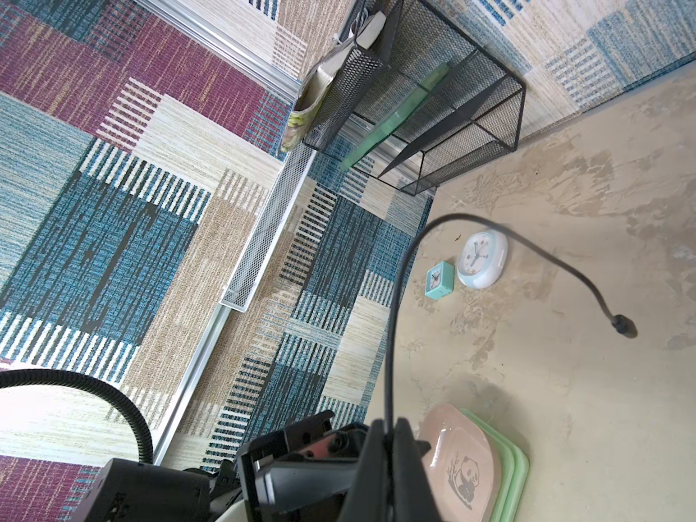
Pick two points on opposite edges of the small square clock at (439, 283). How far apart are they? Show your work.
Physical size: about 7.4 cm
Endpoints: (438, 298), (441, 262)
Size in the image = sqrt((441 - 438)^2 + (298 - 262)^2) = 36 px
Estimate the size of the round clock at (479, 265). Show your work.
Physical size: about 10.4 cm
Endpoints: (469, 286), (496, 232)
Size in the image = sqrt((496 - 469)^2 + (286 - 232)^2) = 60 px
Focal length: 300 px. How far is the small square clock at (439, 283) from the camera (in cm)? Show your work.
Depth = focal length * physical size / size in the image = 300 * 7.4 / 36 = 61.7 cm
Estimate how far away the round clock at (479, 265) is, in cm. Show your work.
Depth = focal length * physical size / size in the image = 300 * 10.4 / 60 = 52.0 cm
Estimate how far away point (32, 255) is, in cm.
54.8
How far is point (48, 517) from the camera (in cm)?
54.6
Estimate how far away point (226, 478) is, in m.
0.204
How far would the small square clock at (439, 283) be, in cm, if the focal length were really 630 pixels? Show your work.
Depth = focal length * physical size / size in the image = 630 * 7.4 / 36 = 129.5 cm
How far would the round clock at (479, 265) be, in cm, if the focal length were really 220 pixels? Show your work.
Depth = focal length * physical size / size in the image = 220 * 10.4 / 60 = 38.1 cm
